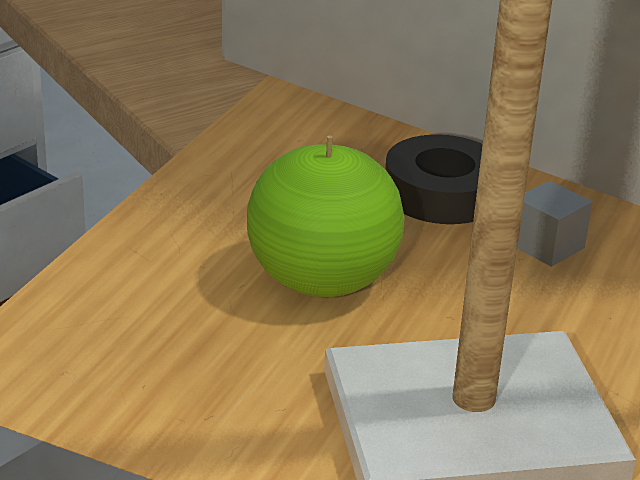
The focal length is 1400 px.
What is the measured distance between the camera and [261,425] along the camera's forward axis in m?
0.581

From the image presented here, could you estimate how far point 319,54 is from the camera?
833 mm

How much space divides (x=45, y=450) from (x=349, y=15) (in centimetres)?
125.9

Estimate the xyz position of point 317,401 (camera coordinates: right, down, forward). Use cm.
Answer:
(-0.1, 6.9, 59.6)

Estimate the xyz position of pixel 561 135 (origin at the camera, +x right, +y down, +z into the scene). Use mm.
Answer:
(131, -57, 758)

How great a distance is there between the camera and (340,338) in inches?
25.00

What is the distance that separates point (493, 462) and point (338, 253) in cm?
12.7

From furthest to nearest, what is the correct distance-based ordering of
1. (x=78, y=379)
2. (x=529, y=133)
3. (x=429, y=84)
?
1. (x=429, y=84)
2. (x=78, y=379)
3. (x=529, y=133)

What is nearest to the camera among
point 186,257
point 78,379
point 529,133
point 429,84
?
point 529,133

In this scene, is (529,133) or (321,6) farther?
(321,6)

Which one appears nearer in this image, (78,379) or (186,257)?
(78,379)

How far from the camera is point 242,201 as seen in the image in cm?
73.4

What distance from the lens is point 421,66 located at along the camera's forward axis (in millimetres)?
793

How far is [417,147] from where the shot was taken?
75.2 cm

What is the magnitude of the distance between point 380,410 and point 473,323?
0.180ft

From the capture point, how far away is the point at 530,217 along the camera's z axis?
0.692 m

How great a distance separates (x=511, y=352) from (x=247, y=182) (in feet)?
0.673

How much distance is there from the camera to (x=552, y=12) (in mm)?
729

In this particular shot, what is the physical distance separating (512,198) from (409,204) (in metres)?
0.209

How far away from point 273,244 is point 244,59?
26.7 cm

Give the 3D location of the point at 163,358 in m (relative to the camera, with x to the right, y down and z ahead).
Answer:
(-0.069, 0.052, 0.617)

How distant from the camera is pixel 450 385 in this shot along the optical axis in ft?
1.919

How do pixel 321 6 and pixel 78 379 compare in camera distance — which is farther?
pixel 321 6
